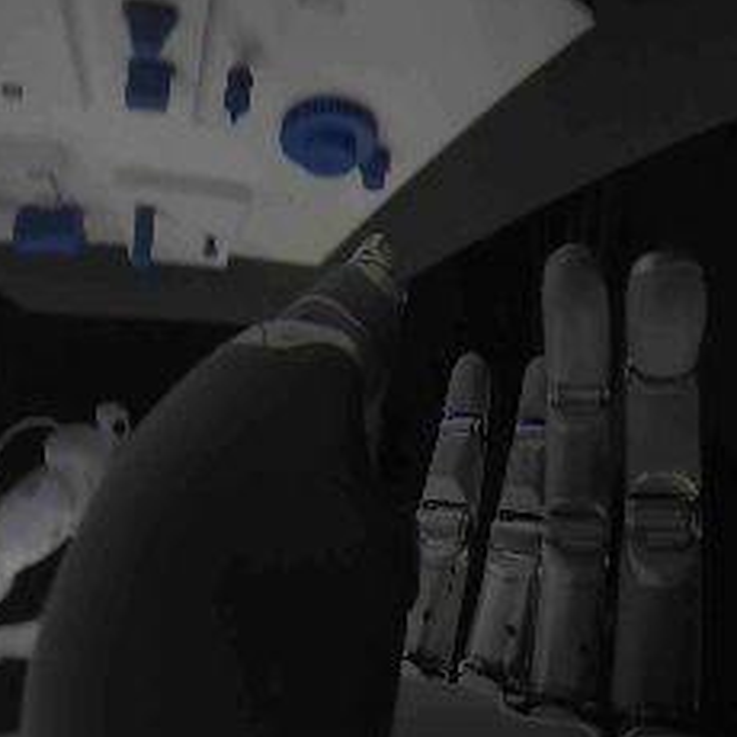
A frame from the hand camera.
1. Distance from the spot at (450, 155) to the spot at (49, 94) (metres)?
0.255 meters
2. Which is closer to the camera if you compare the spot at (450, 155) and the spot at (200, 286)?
The spot at (450, 155)
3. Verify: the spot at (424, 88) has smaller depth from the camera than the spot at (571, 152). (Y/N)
Y
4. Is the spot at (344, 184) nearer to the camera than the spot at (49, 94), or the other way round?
The spot at (49, 94)
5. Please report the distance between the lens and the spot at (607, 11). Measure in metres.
0.164 meters
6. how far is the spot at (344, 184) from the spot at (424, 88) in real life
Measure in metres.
0.119 meters
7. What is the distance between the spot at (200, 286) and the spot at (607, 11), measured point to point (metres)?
0.552 meters
